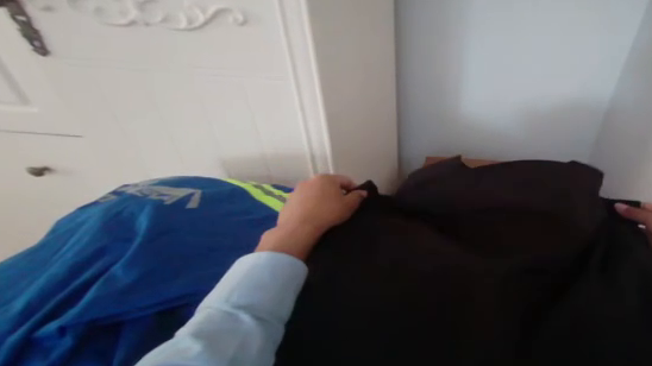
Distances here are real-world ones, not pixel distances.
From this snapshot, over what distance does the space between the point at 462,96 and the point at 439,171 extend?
0.946m

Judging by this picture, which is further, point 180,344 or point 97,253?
point 97,253

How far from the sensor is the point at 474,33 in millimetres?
1079

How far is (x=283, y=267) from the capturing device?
0.363 meters

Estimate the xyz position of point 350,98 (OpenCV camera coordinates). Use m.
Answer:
(0.072, -0.363, 1.254)

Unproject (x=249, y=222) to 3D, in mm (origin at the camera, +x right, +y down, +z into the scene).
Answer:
(-87, 67, 572)

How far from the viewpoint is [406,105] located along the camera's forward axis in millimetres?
1311

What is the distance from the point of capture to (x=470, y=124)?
4.133 ft

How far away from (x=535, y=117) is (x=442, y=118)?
0.340 m

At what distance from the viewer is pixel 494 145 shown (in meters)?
1.278

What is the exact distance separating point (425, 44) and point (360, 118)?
395 mm

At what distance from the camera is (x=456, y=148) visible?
131.7 centimetres

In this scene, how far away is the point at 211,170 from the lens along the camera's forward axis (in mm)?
941

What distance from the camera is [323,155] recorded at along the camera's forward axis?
818 millimetres

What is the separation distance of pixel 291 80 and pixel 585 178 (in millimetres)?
550

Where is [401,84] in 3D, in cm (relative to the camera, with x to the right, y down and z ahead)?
(24.1, -45.3, 127.5)

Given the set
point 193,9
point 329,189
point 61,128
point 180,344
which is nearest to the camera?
point 180,344

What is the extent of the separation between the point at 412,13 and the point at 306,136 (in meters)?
0.725

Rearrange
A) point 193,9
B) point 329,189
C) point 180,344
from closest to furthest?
point 180,344, point 329,189, point 193,9

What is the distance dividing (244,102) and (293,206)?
43.9 cm

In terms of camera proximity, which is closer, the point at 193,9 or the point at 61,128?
the point at 193,9

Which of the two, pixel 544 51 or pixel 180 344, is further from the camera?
pixel 544 51

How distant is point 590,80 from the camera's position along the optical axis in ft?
3.344
